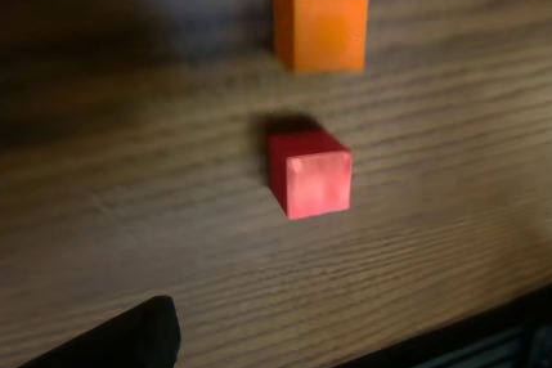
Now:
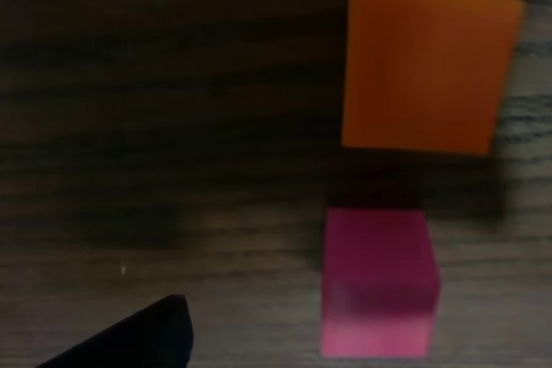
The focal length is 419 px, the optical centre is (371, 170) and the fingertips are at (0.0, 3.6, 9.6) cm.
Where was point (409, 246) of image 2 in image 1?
[326, 141]
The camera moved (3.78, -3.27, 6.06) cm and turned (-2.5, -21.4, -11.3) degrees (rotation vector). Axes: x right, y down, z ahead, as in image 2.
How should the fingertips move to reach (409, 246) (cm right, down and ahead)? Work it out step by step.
Match in image 1: (326, 141)
Lens distortion: small
Without the rotation = (326, 141) rotated by (2.5, 21.4, 11.3) degrees = (493, 129)
Disparity in y = 129 - 246 = -117 px
Pixels from centre = 129 - 170 = -41 px
Depth = (focal length * move down - pixels from centre * move ahead) / disparity = (419 * (-3.27) - (-41) * 6.06) / (-117) = (-1370.13 - (-248.46)) / (-117) = -1121.67 / (-117) = 9.6 cm
Right of the camera = (x - centre x) * depth / focal length = (409 - 371) * 9.6 / 419 = 0.9 cm
Down from the camera = (y - centre y) * depth / focal length = (246 - 170) * 9.6 / 419 = 1.7 cm
Offset = (right, down, depth) - fingertips = (0.9, 1.7, 9.6) - (0.0, 3.6, 9.6) = (0.9, -1.9, 0.0) cm
Between the fingers? maybe
